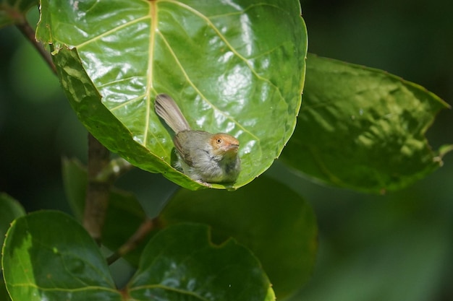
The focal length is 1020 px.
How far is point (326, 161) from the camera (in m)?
0.971
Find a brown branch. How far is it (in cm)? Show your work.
Position in the image: (96, 190)
Opposite edges: (95, 239), (98, 141)
Size in the image = √((98 - 95)² + (239 - 141)²) = 98 px
Physical size ≈ 9.1 cm
Distance = focal length × physical size / size in the image = 1020 × 9.1 / 98 = 94.7 cm
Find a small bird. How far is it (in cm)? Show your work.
Position in the image: (200, 147)
Opposite edges: (155, 102), (234, 181)
Size in the image = √((234 - 155)² + (181 - 102)²) = 112 px
Physical size ≈ 9.7 cm
Distance = focal length × physical size / size in the image = 1020 × 9.7 / 112 = 88.3 cm
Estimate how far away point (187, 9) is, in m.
0.894
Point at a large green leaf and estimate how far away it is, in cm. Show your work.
Position in the image: (362, 128)
Opposite edges: (300, 111), (446, 149)
Size in the image = √((446 - 300)² + (149 - 111)²) = 151 px
Physical size ≈ 14.0 cm
Distance = focal length × physical size / size in the image = 1020 × 14.0 / 151 = 94.6 cm
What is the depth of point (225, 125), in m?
0.863
